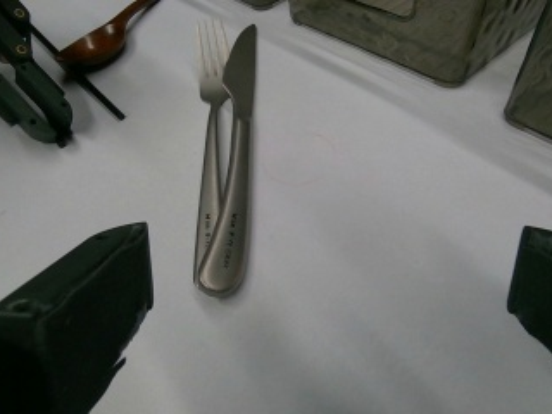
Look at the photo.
Q1. What is the direct line distance between the point at (344, 107) and the brown wooden spoon at (102, 38)? Report lengths in metres. Round it. Digits only.
A1. 0.20

Q2. depth of the brown wooden spoon at (102, 38)
Report lengths in metres. Round it. Digits only.
A2. 0.29

Q3. Work out how far the point at (313, 85) is from the steel knife at (238, 173). Report lengths in metres. Round it. Digits only.
A3. 0.08

Q4. Which one is farther, camera-wise: the steel knife at (238, 173) or the point at (363, 50)?
A4. point at (363, 50)

